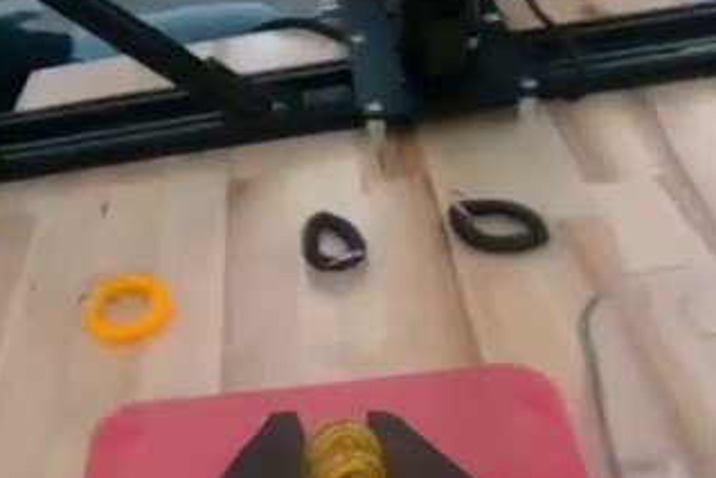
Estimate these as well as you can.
What's the minimum gripper opening that fits around the black keychain at column 323, row 224? Don't use digits.
Four centimetres.
Between the orange keychain at column 129, row 285 and the black keychain at column 323, row 224, how far is it? Don't use digits.
Thirteen centimetres.
From the camera, how far is the orange keychain at column 129, row 285? Don't use digits.
Forty-six centimetres.
